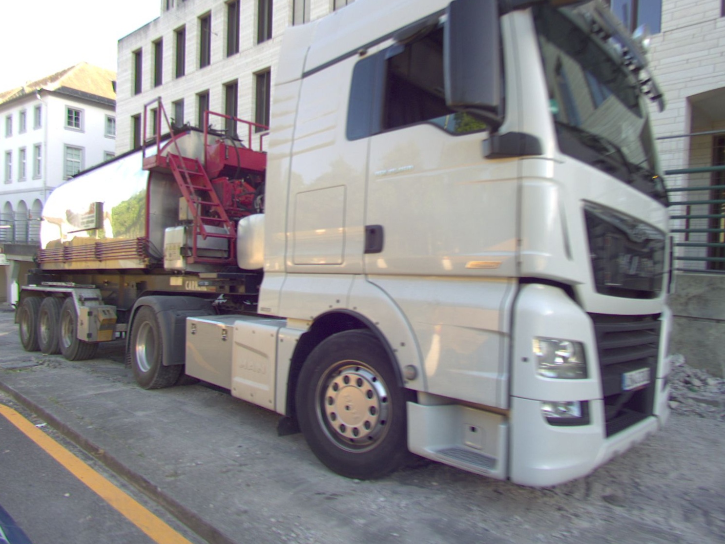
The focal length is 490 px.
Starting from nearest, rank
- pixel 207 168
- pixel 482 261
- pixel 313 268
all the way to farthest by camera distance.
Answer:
pixel 482 261 → pixel 313 268 → pixel 207 168

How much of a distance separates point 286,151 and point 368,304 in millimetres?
1566

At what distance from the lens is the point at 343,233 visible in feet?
11.2

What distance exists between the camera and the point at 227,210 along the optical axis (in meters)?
6.15

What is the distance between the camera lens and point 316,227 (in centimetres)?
364

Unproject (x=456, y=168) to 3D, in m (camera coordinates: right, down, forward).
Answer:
(0.53, -0.57, 2.74)

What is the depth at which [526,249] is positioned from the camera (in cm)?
246

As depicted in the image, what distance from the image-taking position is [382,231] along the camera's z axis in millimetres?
3165

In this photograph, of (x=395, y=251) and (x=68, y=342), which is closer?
(x=395, y=251)

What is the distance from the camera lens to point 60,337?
8.12 metres

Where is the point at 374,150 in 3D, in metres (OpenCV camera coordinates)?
(0.08, -0.79, 3.22)

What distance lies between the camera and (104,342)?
747cm

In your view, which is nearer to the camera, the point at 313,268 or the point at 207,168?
the point at 313,268

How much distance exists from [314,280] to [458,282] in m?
1.28

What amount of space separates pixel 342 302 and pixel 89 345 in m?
6.01

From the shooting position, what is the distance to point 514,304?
248 centimetres

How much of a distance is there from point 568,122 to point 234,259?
433 centimetres

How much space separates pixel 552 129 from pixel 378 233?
1.21 meters

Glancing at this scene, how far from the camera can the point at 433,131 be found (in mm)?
2882

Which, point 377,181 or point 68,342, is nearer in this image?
point 377,181

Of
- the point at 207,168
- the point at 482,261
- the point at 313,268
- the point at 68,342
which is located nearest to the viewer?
the point at 482,261

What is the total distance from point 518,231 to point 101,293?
7.80 m

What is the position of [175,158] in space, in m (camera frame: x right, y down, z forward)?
(-2.39, -1.41, 6.24)
